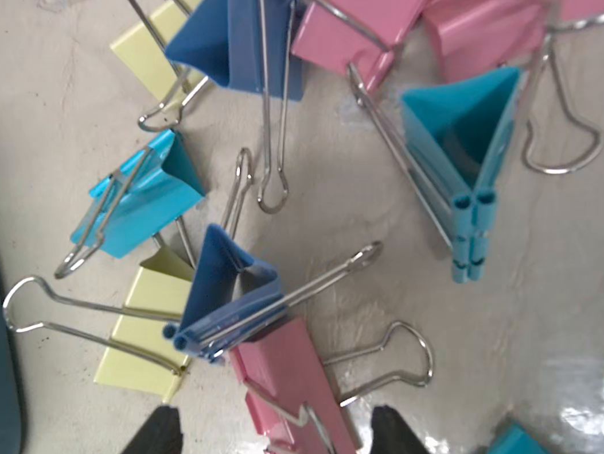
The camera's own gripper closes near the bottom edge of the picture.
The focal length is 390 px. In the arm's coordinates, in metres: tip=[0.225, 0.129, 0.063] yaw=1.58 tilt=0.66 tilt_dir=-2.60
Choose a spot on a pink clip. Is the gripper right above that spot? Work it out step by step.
Pink clip: at (302, 389)
Where the gripper would land: (321, 380)
Offset right in the image: about -0.005 m
Offset up in the image: about -0.002 m
Image right, in the arm's axes = (cos(yaw), sin(yaw)) = (cos(1.58), sin(1.58)) = (-0.009, 1.000)
Image up, in the arm's axes = (-sin(yaw), cos(yaw)) = (-1.000, -0.009)
Move = offset right * image right + offset up * image up = -0.005 * (-0.009, 1.000) + (-0.002) * (-1.000, -0.009) = (0.002, -0.005) m
New position = tip + move = (0.225, 0.129) + (0.002, -0.005) = (0.227, 0.124) m
Length of the move = sqrt(0.002^2 + (-0.005)^2) = 0.005 m
Lined up (within 0.02 m)? 0.005 < 0.02, so yes
